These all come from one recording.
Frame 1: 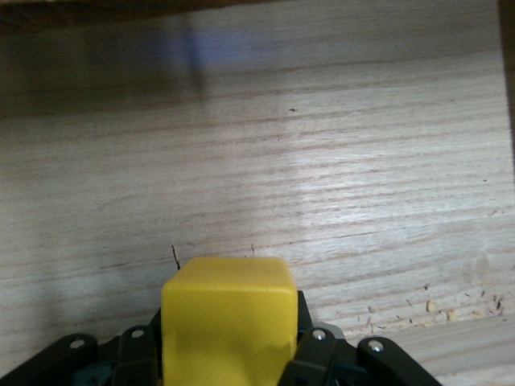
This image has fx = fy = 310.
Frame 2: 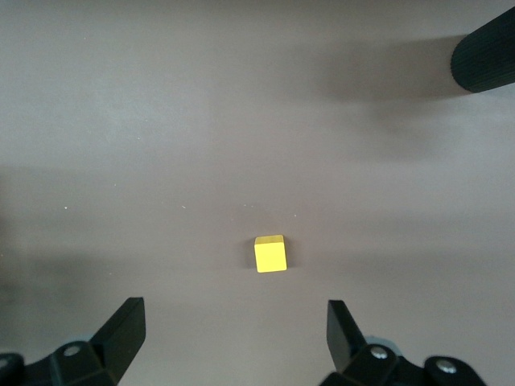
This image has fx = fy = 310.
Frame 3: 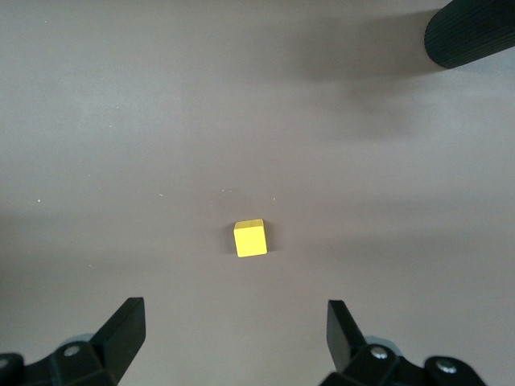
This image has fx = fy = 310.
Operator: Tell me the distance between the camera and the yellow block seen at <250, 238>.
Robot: 51.2 cm
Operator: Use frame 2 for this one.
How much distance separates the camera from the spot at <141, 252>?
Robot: 57.7 cm
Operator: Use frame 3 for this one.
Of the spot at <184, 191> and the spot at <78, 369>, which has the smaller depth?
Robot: The spot at <78, 369>
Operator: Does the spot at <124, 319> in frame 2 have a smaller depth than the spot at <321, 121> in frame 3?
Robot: Yep
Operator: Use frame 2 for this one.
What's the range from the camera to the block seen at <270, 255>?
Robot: 51.4 cm
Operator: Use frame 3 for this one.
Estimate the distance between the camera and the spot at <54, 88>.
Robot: 51.9 cm
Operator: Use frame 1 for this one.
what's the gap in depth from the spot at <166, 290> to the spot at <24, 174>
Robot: 4.2 cm
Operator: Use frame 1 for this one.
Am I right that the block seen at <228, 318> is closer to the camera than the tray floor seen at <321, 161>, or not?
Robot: Yep
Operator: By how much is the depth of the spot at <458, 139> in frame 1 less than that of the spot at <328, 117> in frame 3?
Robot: 36.0 cm
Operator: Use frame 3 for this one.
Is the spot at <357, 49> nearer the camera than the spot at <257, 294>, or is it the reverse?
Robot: The spot at <357, 49>
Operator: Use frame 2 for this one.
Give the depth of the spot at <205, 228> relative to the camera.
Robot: 56.4 cm
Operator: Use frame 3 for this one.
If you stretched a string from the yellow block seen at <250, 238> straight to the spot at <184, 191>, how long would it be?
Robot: 14.6 cm
